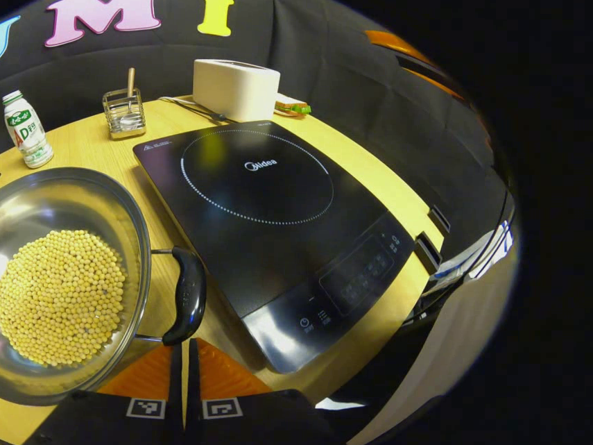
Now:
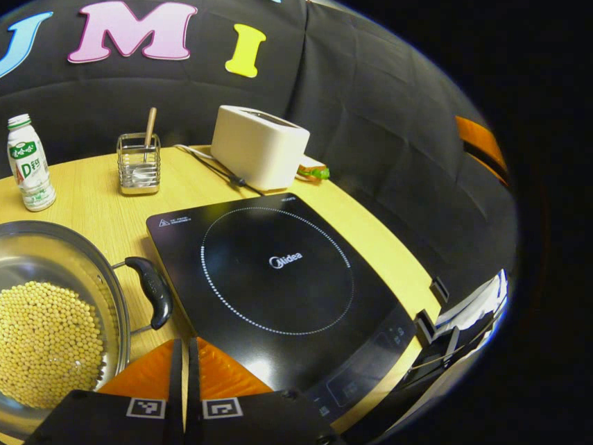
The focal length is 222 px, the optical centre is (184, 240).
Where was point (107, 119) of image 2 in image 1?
[91, 86]
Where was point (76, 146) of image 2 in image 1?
[66, 112]
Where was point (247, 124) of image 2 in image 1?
[221, 71]
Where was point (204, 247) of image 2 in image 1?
[184, 159]
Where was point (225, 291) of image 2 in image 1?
[206, 190]
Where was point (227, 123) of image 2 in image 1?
[203, 73]
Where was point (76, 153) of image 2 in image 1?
[67, 118]
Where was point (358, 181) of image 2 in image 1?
[349, 123]
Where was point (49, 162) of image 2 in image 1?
[44, 126]
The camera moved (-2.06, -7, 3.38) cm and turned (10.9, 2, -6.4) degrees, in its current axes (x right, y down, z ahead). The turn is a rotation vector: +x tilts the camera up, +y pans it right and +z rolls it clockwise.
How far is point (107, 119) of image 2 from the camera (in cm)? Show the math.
Same point in image 1: (91, 86)
Lens distortion: too large to triangulate
Estimated depth ≈ 54.2 cm
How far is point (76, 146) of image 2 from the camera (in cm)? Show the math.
Same point in image 1: (66, 112)
Lens distortion: too large to triangulate
Estimated depth ≈ 56.2 cm
